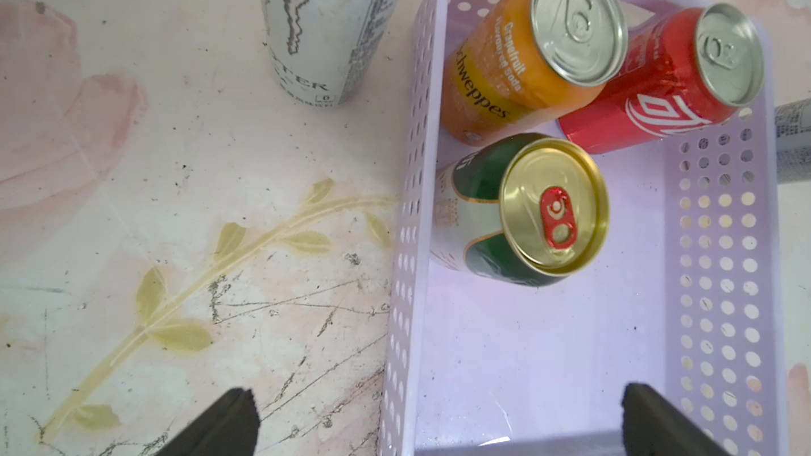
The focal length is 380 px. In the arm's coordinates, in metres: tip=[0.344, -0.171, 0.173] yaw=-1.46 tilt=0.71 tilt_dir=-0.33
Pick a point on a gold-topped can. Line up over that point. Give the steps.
Gold-topped can: at (522, 197)
Spot straight below the gripper: (353, 319)
Error right in the picture: about 0.051 m
Error up in the picture: about 0.059 m
Picture right, in the arm's axes = (cos(yaw), sin(yaw)) = (cos(-1.46), sin(-1.46)) = (0.111, -0.994)
Picture up, in the arm's axes = (-sin(yaw), cos(yaw)) = (0.994, 0.111)
Move = error right * picture right + error up * picture up = 0.051 * (0.111, -0.994) + 0.059 * (0.994, 0.111) = (0.064, -0.044) m
Target = tip + move = (0.344, -0.171) + (0.064, -0.044) = (0.408, -0.215) m
Length of the move = sqrt(0.064^2 + (-0.044)^2) = 0.078 m
Lined up before the move (within 0.02 m)? 0.078 >= 0.02, so no
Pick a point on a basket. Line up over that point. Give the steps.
Basket: at (511, 365)
Spot straight below the gripper: (353, 319)
Error right in the picture: about 0.112 m
Error up in the picture: about -0.035 m
Picture right, in the arm's axes = (cos(yaw), sin(yaw)) = (cos(-1.46), sin(-1.46)) = (0.111, -0.994)
Picture up, in the arm's axes = (-sin(yaw), cos(yaw)) = (0.994, 0.111)
Move = error right * picture right + error up * picture up = 0.112 * (0.111, -0.994) + (-0.035) * (0.994, 0.111) = (-0.022, -0.115) m
Target = tip + move = (0.344, -0.171) + (-0.022, -0.115) = (0.322, -0.286) m
Length of the move = sqrt((-0.022)^2 + (-0.115)^2) = 0.117 m
Lined up before the move (within 0.02 m)? 0.117 >= 0.02, so no
